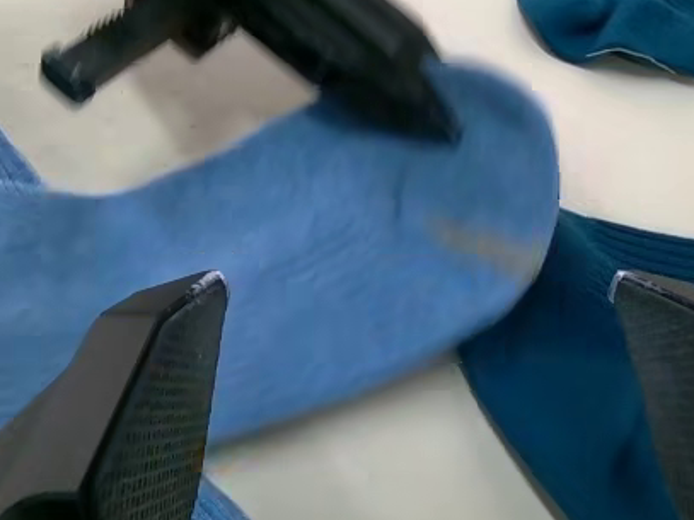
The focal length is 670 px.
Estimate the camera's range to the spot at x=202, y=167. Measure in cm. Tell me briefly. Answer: From the lens, the spot at x=202, y=167 is about 18.6 cm away.
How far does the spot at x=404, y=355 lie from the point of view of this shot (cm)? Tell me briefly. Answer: The spot at x=404, y=355 lies at roughly 15.9 cm from the camera.
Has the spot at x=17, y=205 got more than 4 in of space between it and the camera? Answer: yes
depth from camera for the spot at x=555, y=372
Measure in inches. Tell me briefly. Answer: The camera is separated from the spot at x=555, y=372 by 6.4 in.
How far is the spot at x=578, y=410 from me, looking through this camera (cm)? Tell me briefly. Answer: The spot at x=578, y=410 sits 15.7 cm from the camera.
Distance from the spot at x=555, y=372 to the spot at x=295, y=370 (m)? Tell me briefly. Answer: The estimated distance from the spot at x=555, y=372 to the spot at x=295, y=370 is 0.063 m.
